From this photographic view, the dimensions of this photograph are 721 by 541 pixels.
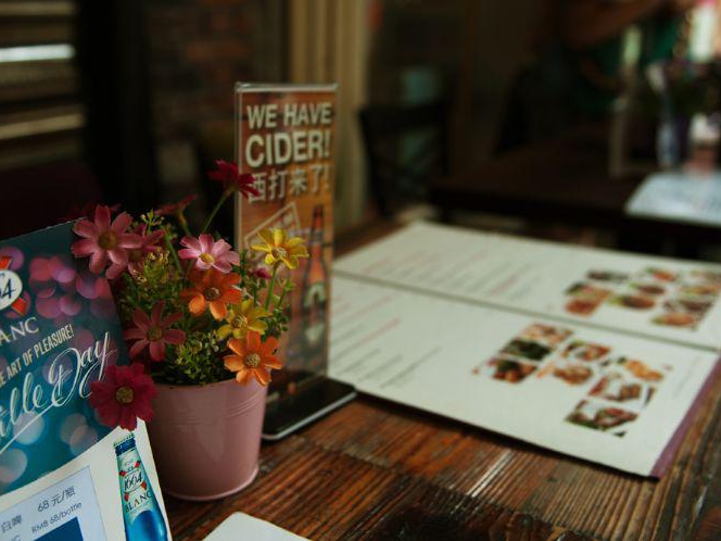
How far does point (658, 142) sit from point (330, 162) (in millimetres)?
1378

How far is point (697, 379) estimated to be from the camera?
2.92 ft

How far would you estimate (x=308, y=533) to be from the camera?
0.62m

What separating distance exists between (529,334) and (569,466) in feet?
0.95

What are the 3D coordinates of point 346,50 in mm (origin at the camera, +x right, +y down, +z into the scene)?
(-55, -889, 3121)

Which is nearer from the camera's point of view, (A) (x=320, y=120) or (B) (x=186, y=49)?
(A) (x=320, y=120)

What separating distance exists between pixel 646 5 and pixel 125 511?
2638 mm

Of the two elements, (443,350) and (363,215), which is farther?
(363,215)

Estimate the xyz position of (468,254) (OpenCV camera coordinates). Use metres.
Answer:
(0.18, -0.03, 1.32)

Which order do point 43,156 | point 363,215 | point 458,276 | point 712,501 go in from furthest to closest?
point 363,215, point 43,156, point 458,276, point 712,501

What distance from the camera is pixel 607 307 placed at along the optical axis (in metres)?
1.09

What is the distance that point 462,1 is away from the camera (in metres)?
3.93

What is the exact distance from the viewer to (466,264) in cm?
127

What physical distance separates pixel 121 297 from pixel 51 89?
1961 mm

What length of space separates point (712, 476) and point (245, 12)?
2454 millimetres

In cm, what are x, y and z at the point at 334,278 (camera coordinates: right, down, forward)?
(-4, 1, 120)

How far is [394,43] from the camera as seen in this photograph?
4029mm

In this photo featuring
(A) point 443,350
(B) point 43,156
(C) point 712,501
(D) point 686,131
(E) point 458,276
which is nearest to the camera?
(C) point 712,501

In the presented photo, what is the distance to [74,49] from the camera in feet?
7.68

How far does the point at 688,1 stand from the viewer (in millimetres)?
2949

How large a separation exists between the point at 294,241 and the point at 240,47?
92.6 inches

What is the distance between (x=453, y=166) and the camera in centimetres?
407

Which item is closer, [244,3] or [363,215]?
[244,3]
